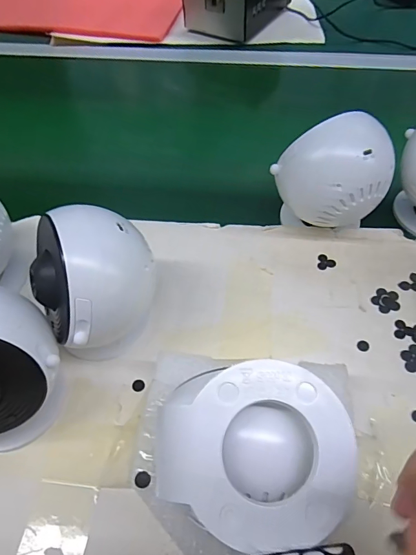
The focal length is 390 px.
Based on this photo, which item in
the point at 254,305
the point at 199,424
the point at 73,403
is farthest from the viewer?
the point at 254,305

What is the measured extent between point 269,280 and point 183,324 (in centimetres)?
9.7

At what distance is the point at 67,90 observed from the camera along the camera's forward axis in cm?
116.7

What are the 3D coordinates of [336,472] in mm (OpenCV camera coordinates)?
(62, 94, 185)

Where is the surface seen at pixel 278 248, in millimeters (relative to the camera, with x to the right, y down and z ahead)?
(74, -29, 410)

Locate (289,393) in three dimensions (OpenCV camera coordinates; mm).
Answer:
(41, 58, 194)

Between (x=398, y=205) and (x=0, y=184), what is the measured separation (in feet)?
4.033

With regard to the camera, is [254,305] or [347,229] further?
[347,229]

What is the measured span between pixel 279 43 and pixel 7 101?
0.834 m

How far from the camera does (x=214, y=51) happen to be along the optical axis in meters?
0.722

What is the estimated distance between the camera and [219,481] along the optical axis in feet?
0.584

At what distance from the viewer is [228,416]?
187 mm

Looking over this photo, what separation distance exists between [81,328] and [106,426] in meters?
0.092

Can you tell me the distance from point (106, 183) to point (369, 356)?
1.145 metres

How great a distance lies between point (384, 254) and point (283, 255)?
10.3cm

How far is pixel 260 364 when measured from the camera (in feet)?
0.645

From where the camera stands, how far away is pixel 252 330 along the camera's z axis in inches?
14.11

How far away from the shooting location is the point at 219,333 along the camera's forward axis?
35.9cm

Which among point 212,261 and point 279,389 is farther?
point 212,261

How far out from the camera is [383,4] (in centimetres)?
75.6

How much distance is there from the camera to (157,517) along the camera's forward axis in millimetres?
244

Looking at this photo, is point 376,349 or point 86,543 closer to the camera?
point 86,543

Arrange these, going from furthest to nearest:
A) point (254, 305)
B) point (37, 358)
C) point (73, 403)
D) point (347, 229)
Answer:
point (347, 229), point (254, 305), point (73, 403), point (37, 358)
